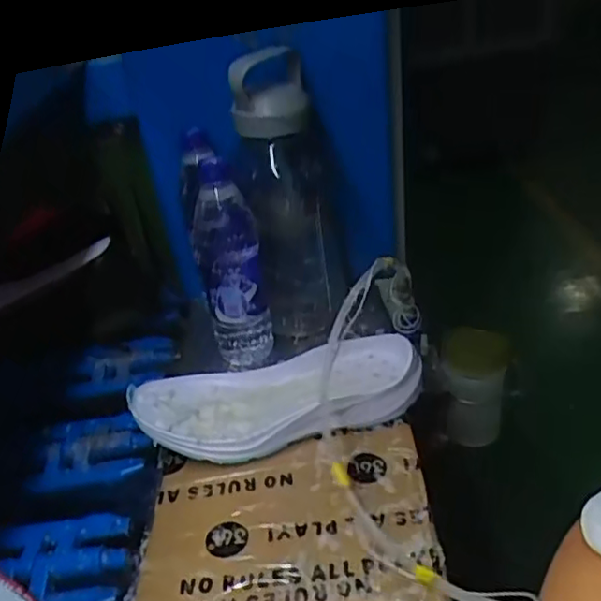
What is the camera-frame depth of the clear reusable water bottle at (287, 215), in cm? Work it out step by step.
Opposite edges: (253, 51), (309, 343)
Physical span parallel to the image plane ≈ 31.8 cm
Span in pixels = √((309 − 253)² + (343 − 51)²) = 297 px
Focal length ≈ 630 px
Distance from the camera = focal length × physical span / span in pixels = 630 × 31.8 / 297 = 67.5 cm
